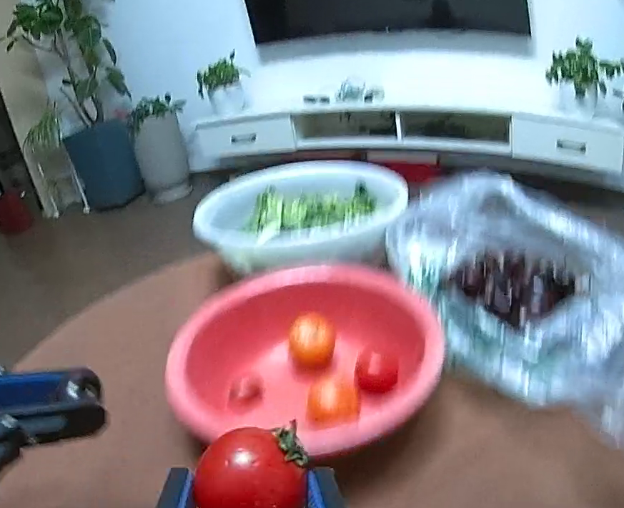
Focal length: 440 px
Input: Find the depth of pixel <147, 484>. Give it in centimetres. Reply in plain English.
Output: About 26 centimeters.
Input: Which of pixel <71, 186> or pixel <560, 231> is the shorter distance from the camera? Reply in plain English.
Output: Should be pixel <560, 231>.
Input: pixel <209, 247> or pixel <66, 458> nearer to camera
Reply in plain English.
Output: Pixel <66, 458> is closer.
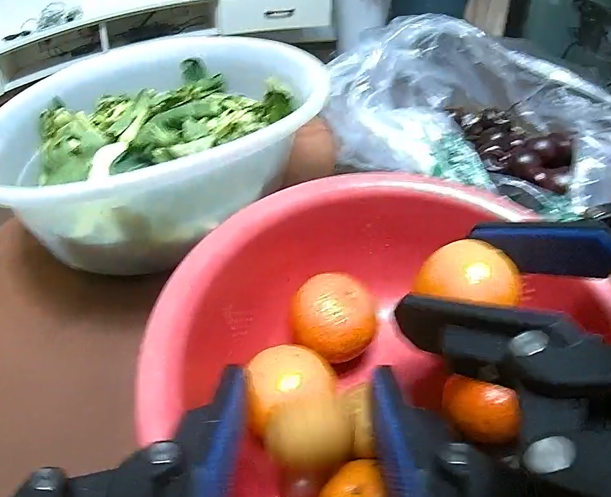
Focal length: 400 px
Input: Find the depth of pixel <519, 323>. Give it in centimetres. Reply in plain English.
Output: About 8 centimeters.
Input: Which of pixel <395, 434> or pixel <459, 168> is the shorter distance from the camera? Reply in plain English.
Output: Should be pixel <395, 434>.
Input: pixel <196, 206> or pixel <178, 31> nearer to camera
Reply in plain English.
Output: Pixel <196, 206> is closer.
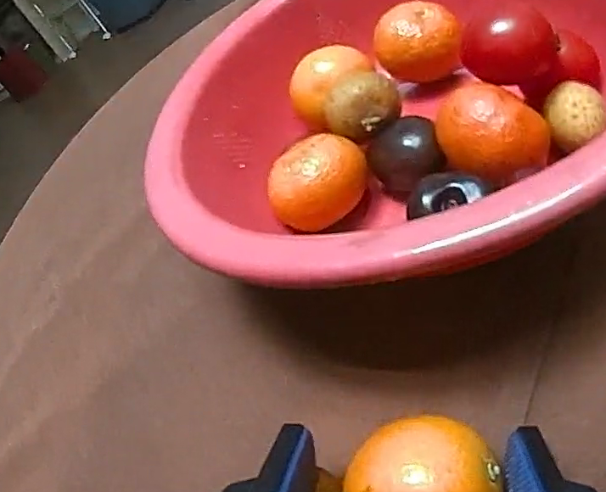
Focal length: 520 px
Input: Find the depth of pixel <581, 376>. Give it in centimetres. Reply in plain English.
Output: About 12 centimeters.
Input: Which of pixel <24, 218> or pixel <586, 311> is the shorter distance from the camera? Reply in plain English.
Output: Should be pixel <586, 311>.
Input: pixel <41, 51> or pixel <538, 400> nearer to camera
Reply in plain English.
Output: Pixel <538, 400> is closer.
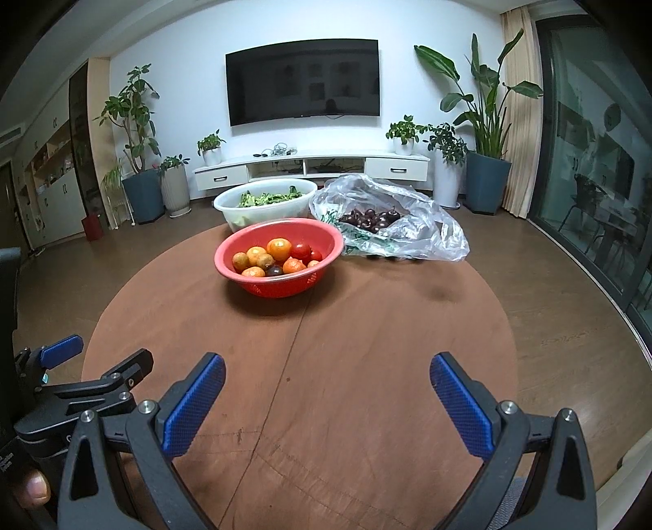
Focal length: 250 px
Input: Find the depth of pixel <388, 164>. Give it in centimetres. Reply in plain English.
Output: About 178 centimeters.
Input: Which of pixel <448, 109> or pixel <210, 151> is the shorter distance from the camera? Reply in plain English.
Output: Should be pixel <448, 109>.
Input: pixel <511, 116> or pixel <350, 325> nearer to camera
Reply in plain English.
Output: Pixel <350, 325> is closer.
